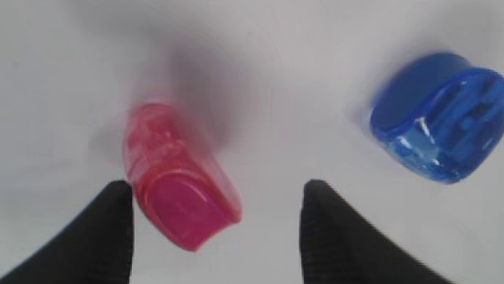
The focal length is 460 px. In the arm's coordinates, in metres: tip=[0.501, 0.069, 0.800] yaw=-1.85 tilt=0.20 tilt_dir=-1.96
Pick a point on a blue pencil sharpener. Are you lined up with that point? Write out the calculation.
Blue pencil sharpener: at (442, 118)
Spot straight below the gripper: (219, 214)
Error right in the picture ≈ 0.075 m
Error up in the picture ≈ 0.013 m
Picture right, in the arm's axes = (cos(yaw), sin(yaw)) = (cos(-1.85), sin(-1.85)) = (-0.276, -0.961)
Picture up, in the arm's axes = (-sin(yaw), cos(yaw)) = (0.961, -0.276)
Move = error right × picture right + error up × picture up = 0.075 × (-0.276, -0.961) + 0.013 × (0.961, -0.276) = (-0.008, -0.076) m
New position = tip + move = (0.501, 0.069) + (-0.008, -0.076) = (0.493, -0.007) m
Length of the move = √((-0.008)² + (-0.076)²) = 0.076 m
Lined up (within 0.02 m)? 0.076 ≥ 0.02, so no
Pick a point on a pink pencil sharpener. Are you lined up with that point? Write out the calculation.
Pink pencil sharpener: at (176, 191)
Spot straight below the gripper: (219, 214)
Error right in the picture ≈ -0.011 m
Error up in the picture ≈ 0.009 m
Picture right, in the arm's axes = (cos(yaw), sin(yaw)) = (cos(-1.85), sin(-1.85)) = (-0.276, -0.961)
Picture up, in the arm's axes = (-sin(yaw), cos(yaw)) = (0.961, -0.276)
Move = error right × picture right + error up × picture up = -0.011 × (-0.276, -0.961) + 0.009 × (0.961, -0.276) = (0.012, 0.008) m
New position = tip + move = (0.501, 0.069) + (0.012, 0.008) = (0.513, 0.077) m
Length of the move = √(0.012² + 0.008²) = 0.014 m
Lined up (within 0.02 m)? 0.014 < 0.02, so yes
